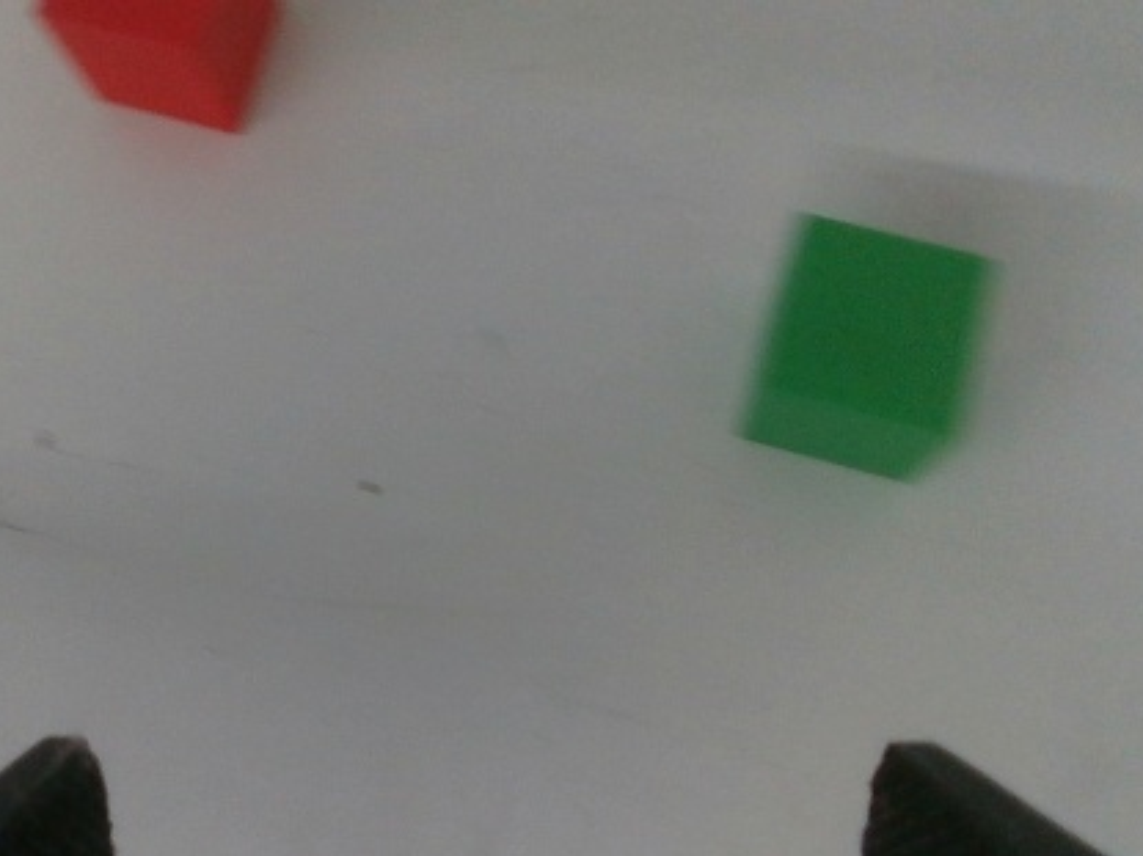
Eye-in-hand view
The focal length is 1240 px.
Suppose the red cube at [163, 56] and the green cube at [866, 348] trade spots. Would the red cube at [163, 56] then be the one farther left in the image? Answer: no
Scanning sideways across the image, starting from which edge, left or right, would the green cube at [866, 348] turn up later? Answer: left
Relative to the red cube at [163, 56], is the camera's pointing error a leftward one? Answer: no
